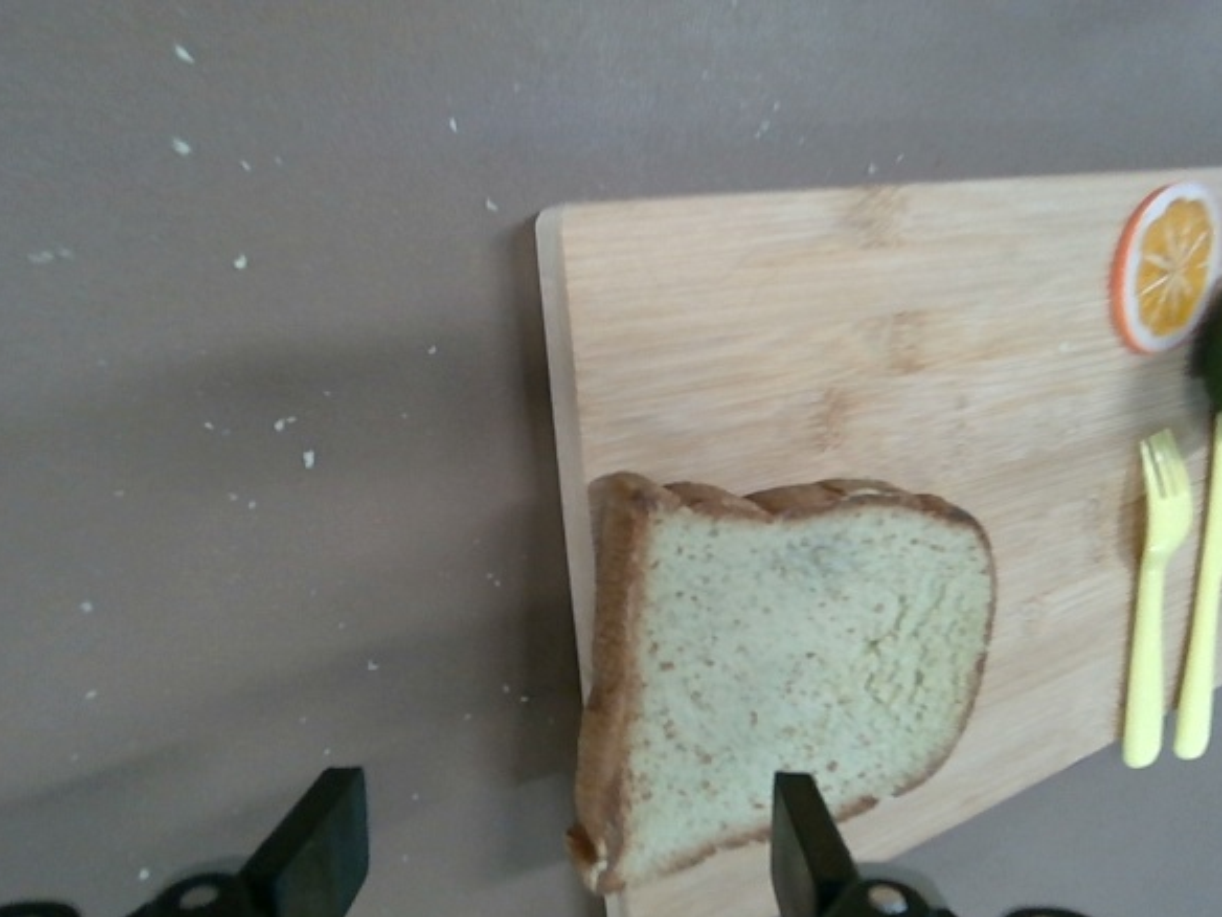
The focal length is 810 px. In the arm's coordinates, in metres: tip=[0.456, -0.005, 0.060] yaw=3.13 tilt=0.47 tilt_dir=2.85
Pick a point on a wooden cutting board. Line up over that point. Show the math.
Wooden cutting board: at (873, 354)
Where the gripper would land: (478, 672)
Error right in the picture ≈ 0.120 m
Error up in the picture ≈ 0.082 m
Picture right, in the arm's axes = (cos(yaw), sin(yaw)) = (cos(3.13), sin(3.13)) = (-1.000, 0.012)
Picture up, in the arm's axes = (-sin(yaw), cos(yaw)) = (-0.012, -1.000)
Move = error right × picture right + error up × picture up = 0.120 × (-1.000, 0.012) + 0.082 × (-0.012, -1.000) = (-0.121, -0.081) m
Goal = tip + move = (0.456, -0.005) + (-0.121, -0.081) = (0.335, -0.086) m
Length of the move = √((-0.121)² + (-0.081)²) = 0.146 m
Lined up before moving (within 0.02 m)? 0.146 ≥ 0.02, so no
